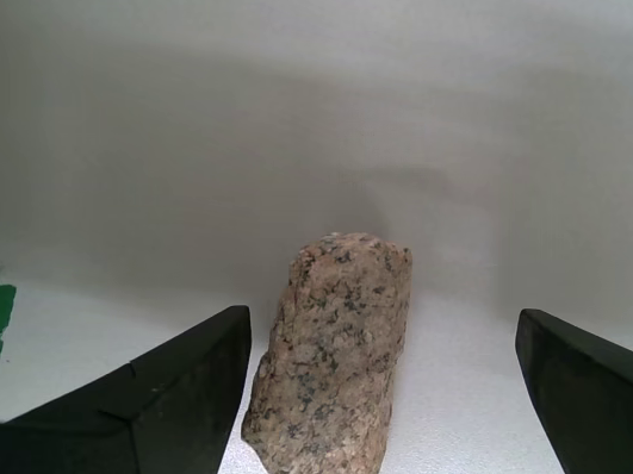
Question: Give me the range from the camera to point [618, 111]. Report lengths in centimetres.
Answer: 11.2 centimeters

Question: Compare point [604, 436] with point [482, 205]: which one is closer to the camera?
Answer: Point [604, 436]

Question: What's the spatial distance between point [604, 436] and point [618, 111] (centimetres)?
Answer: 8.2 centimeters

